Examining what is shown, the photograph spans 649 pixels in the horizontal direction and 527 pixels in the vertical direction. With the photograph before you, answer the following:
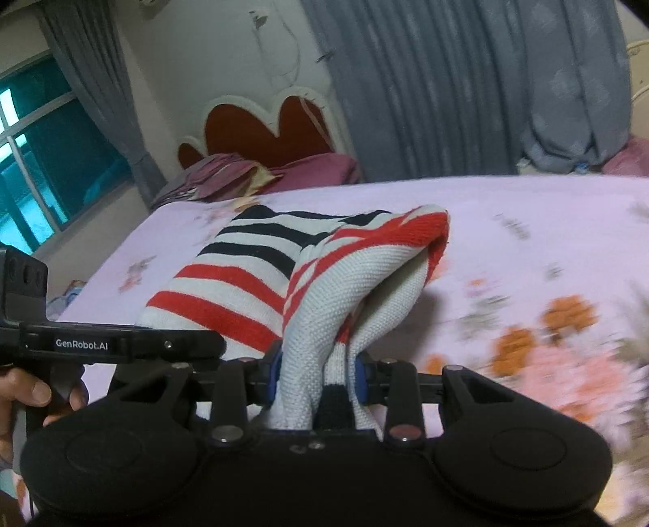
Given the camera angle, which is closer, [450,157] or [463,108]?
[463,108]

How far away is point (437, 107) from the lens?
3.949 ft

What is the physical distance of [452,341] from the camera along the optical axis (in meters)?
0.256

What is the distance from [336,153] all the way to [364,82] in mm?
475

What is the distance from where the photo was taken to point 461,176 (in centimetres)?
137.6

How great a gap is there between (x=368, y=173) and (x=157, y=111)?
1.887m

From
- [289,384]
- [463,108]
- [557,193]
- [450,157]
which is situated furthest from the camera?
[450,157]

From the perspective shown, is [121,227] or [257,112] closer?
[257,112]

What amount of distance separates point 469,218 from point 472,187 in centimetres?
9.1

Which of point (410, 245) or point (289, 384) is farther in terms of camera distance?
point (410, 245)

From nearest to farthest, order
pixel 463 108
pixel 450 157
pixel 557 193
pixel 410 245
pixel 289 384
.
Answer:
pixel 289 384 → pixel 410 245 → pixel 557 193 → pixel 463 108 → pixel 450 157

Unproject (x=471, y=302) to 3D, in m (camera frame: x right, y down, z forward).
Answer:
(0.152, 0.026, 0.279)

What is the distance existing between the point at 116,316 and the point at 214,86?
184.2 cm

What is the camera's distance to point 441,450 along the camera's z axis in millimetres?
49

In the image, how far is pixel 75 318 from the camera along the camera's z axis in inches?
22.39

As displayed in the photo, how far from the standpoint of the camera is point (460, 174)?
4.505 feet

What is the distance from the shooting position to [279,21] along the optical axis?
1.240 m

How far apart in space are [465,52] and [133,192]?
2340 mm

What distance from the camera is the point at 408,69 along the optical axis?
44.85 inches

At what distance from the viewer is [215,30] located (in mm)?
1382

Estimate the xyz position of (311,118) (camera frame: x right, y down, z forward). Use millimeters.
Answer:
(-59, -901, 1565)

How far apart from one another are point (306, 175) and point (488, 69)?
3.643 ft

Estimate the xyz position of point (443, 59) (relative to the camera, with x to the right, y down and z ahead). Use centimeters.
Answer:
(55.7, -99.0, 103.1)
